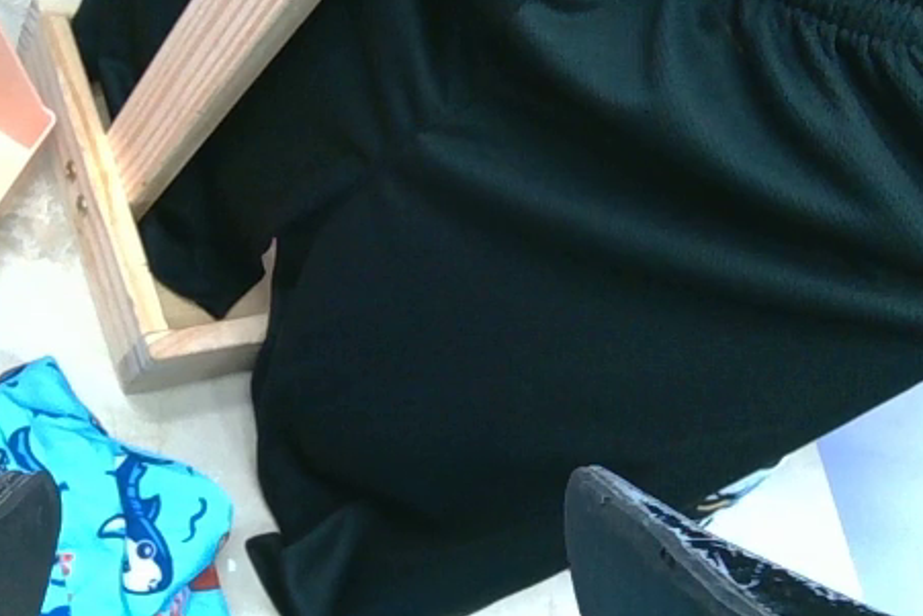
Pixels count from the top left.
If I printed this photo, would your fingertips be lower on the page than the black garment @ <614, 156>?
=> Yes.
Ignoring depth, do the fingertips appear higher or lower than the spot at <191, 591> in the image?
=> The fingertips are higher in the image.
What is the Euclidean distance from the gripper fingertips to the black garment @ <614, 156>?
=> I'd put it at 18.5 centimetres.
